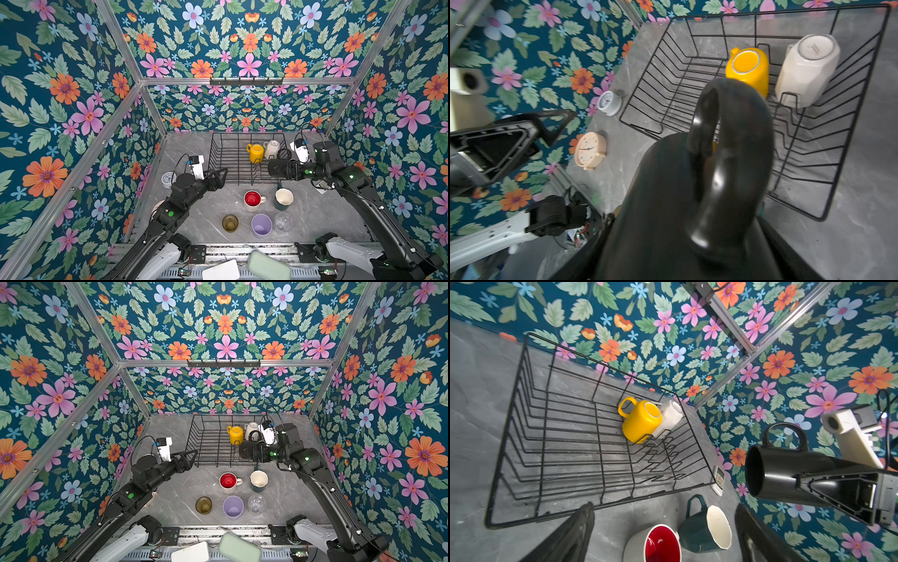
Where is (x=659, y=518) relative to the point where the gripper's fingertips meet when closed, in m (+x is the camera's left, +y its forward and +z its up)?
(0.014, 0.309, -0.177)

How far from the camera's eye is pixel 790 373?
671 millimetres

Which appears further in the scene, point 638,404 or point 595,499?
point 638,404

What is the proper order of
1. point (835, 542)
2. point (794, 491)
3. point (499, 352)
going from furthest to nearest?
1. point (835, 542)
2. point (499, 352)
3. point (794, 491)

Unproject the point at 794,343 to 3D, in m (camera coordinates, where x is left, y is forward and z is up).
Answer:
(-0.562, 0.677, 0.328)

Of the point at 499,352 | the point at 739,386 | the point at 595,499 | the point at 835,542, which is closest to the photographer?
the point at 595,499

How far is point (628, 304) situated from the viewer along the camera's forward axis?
46.7 cm

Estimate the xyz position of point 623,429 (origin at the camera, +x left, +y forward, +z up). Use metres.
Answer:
(0.119, 0.450, -0.017)

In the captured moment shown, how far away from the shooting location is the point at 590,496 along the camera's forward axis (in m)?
0.330

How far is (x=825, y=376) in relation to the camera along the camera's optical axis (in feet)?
1.948

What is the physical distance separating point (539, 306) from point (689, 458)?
63.6cm

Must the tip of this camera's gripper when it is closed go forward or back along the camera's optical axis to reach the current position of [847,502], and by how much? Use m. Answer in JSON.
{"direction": "forward", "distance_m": 0.114}

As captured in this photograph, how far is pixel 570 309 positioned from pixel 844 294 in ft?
3.132

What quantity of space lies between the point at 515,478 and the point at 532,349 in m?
0.348

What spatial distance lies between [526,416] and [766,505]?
0.892 m

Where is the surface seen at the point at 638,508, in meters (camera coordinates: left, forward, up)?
(0.065, 0.380, -0.193)

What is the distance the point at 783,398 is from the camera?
26.77 inches

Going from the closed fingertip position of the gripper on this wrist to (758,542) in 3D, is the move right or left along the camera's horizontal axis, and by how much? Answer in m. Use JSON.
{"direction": "right", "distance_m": 0.046}

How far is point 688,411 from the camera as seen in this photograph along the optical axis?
867mm

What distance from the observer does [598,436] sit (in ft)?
1.340

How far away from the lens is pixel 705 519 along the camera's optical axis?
34.7cm

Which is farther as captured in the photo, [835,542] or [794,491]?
[835,542]

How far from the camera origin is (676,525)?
1.389ft

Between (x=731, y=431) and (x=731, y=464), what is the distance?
162 mm

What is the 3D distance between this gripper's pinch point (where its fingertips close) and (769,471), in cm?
20.4

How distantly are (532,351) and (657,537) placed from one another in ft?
1.818

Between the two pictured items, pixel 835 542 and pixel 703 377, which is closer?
pixel 835 542
